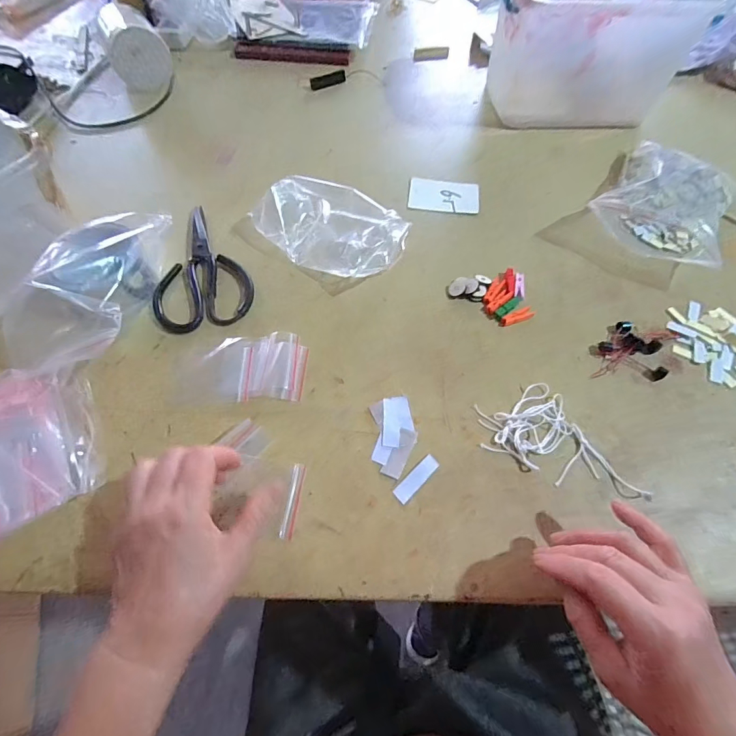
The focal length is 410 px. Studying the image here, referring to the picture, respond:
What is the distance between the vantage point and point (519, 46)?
542 mm

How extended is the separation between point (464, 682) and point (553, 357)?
0.36 m

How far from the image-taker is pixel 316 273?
1.539 feet

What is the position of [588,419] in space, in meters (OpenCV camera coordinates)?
(0.209, 0.048, 0.388)

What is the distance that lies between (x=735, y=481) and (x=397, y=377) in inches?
12.09

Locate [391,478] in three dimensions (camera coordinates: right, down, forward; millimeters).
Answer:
(20, 95, 354)

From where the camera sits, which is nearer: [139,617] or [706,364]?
[139,617]

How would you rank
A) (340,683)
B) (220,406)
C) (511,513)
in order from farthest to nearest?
(340,683) → (220,406) → (511,513)

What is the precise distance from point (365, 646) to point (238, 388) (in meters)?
0.34

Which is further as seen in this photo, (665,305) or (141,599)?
(665,305)

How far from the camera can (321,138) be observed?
0.61 m

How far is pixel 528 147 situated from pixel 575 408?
0.42m

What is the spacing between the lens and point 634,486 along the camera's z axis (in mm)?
355

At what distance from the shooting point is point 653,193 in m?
0.52

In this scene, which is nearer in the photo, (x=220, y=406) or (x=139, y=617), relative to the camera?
(x=139, y=617)

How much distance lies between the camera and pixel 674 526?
34.2cm

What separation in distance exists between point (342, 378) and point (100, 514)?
233 mm

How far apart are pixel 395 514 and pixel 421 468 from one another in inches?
1.79

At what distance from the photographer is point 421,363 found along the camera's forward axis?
0.41 metres

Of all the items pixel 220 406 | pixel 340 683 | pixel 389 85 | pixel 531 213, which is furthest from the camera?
pixel 389 85

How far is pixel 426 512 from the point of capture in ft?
1.12

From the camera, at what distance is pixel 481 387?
1.322 feet

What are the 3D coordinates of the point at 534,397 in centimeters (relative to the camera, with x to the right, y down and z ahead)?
(16.0, 2.8, 39.6)
